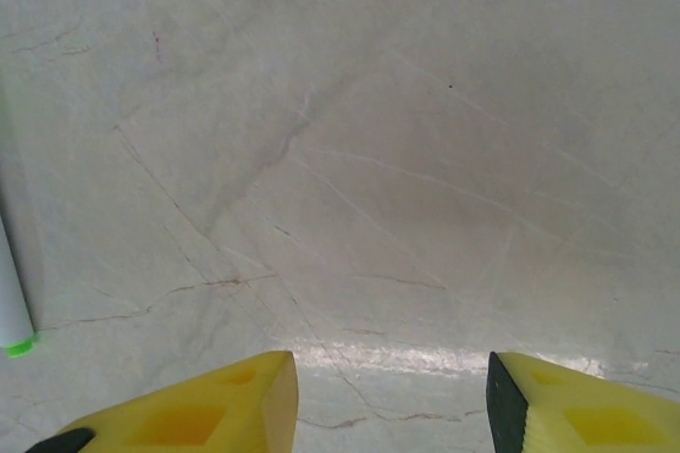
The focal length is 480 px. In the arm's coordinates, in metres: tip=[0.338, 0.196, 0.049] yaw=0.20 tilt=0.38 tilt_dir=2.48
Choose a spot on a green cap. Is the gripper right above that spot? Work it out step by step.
Green cap: at (20, 349)
Going straight down, the gripper lands at: (426, 305)
Gap right in the picture ≈ -0.141 m
Gap up in the picture ≈ -0.028 m
Picture right, in the arm's axes = (cos(yaw), sin(yaw)) = (cos(0.20), sin(0.20)) = (0.980, 0.199)
Picture up, in the arm's axes = (-sin(yaw), cos(yaw)) = (-0.199, 0.980)
Move = gap right * picture right + gap up * picture up = -0.141 * (0.980, 0.199) + (-0.028) * (-0.199, 0.980) = (-0.133, -0.055) m
Goal = tip + move = (0.338, 0.196) + (-0.133, -0.055) = (0.205, 0.141) m
Length of the move = sqrt((-0.133)^2 + (-0.055)^2) = 0.144 m
Lined up (within 0.02 m)? 0.144 >= 0.02, so no
